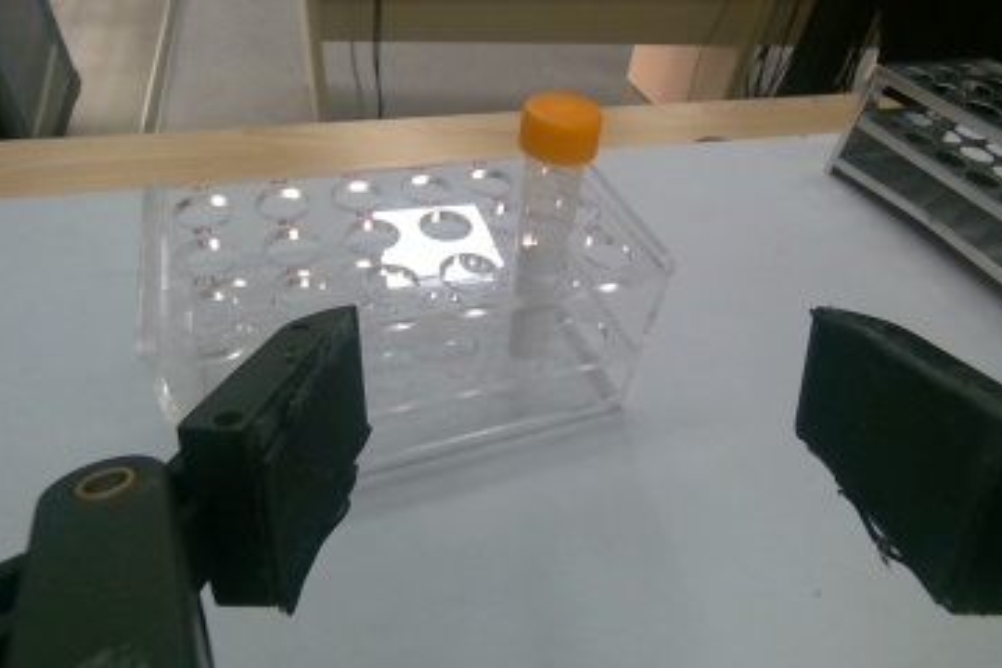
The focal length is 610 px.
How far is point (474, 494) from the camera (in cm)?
21.0
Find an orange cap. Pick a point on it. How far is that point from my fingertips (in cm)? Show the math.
Where the fingertips would meet: at (573, 344), depth ≈ 11.2 cm
Orange cap: at (563, 115), depth ≈ 15.3 cm
Ahead = object depth − fingertip depth = 15.3 − 11.2 = 4.1 cm
Right of the fingertips ≈ 0.1 cm
Down from the fingertips ≈ -5.7 cm
Distance = √(ahead² + right² + down²) = √(4.1² + 0.1² + (-5.7)²) = 7.0 cm
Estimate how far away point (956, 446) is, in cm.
6.9
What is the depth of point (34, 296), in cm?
25.1
